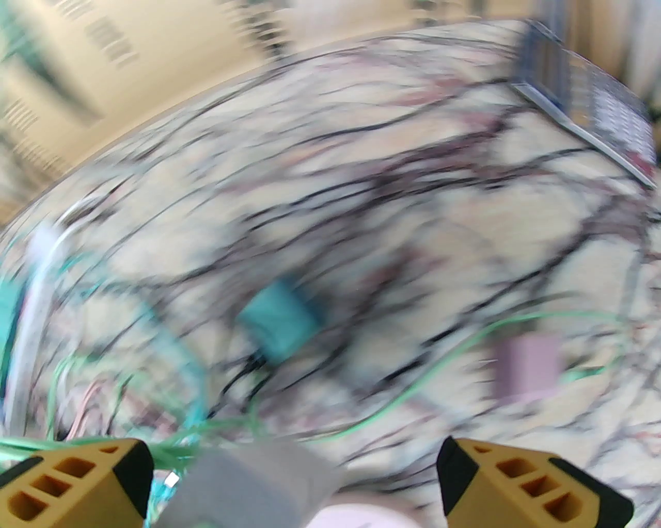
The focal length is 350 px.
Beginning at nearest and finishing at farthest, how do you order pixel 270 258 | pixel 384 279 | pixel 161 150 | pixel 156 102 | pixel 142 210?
pixel 384 279, pixel 270 258, pixel 142 210, pixel 161 150, pixel 156 102

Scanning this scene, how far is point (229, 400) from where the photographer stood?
0.772 feet

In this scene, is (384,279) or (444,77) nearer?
(384,279)

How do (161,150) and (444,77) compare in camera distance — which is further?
(161,150)

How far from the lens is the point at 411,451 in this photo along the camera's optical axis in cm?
18.6

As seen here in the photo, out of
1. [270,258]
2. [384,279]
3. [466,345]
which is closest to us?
[466,345]

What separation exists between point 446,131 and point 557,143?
0.352 feet

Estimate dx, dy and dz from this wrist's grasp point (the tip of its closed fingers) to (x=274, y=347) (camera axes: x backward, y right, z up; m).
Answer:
(-0.123, -0.017, -0.001)

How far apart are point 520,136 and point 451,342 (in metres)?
0.19

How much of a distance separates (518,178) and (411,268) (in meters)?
0.12

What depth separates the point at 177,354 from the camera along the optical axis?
0.860 feet

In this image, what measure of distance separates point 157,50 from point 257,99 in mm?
150

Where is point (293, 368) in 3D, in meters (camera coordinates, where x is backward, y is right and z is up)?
(-0.230, -0.003, -0.069)

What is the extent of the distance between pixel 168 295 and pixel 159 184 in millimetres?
131

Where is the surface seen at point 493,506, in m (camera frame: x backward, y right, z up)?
(-0.052, 0.044, -0.053)

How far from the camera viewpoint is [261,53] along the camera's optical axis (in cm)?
36.8

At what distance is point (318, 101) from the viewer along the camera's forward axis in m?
0.31

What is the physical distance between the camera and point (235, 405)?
0.764 ft

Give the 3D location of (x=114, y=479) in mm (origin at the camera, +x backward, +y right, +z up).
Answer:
(-65, -46, -53)

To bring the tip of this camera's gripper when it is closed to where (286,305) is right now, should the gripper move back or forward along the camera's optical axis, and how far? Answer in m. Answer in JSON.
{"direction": "forward", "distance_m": 0.127}

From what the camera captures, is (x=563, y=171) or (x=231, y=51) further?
(x=231, y=51)

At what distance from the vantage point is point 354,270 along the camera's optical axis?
0.24m

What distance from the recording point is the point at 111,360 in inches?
11.12

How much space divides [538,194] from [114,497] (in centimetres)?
29.9

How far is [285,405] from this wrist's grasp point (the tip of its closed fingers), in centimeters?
14.0

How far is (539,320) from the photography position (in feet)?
0.61

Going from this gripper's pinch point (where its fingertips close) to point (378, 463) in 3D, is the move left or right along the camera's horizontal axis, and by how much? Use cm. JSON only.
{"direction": "right", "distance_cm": 4.9}
